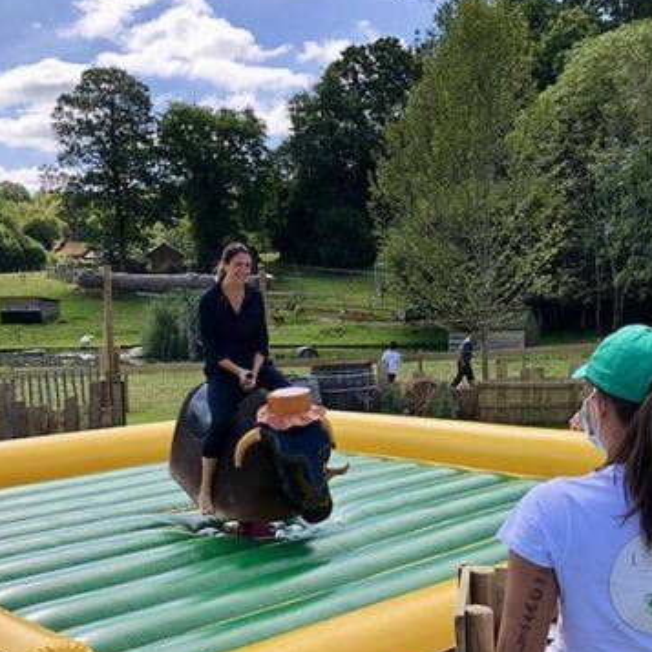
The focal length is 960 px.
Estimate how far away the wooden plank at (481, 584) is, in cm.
194.4
